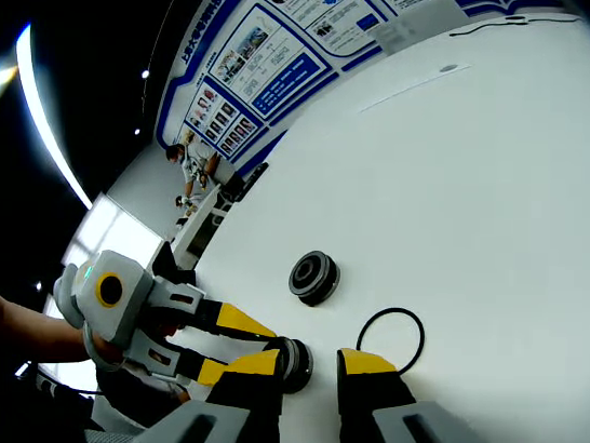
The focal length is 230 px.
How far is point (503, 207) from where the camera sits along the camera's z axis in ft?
0.328

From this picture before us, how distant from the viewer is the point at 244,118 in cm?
289.7

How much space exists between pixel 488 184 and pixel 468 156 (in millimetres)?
42

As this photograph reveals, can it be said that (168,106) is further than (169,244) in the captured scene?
Yes

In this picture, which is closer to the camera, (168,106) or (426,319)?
(426,319)

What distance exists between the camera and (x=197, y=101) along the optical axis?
2.876m

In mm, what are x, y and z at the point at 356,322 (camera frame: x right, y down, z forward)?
(40, 67, 137)

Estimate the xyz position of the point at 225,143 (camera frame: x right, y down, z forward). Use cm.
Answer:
(-115.3, -130.2, 350.0)

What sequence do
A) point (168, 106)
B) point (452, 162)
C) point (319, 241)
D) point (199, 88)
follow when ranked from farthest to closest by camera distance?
point (168, 106)
point (199, 88)
point (319, 241)
point (452, 162)

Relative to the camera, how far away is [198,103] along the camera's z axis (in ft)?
9.560

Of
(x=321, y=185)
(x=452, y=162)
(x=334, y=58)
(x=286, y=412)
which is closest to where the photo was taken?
(x=286, y=412)

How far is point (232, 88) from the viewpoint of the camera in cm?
249.8

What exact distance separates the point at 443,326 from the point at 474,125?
19.4 centimetres

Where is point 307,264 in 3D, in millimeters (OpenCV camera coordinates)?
(10, 35, 185)

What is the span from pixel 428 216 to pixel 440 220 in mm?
12

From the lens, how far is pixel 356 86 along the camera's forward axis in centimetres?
64.8

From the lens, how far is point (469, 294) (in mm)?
91

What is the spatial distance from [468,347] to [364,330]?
6.7 centimetres

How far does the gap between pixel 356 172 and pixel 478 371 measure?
0.243 m

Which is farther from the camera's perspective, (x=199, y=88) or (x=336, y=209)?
(x=199, y=88)

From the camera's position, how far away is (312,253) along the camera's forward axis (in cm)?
19.0

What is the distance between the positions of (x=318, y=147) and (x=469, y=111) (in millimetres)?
313

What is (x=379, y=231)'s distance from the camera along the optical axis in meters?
0.176
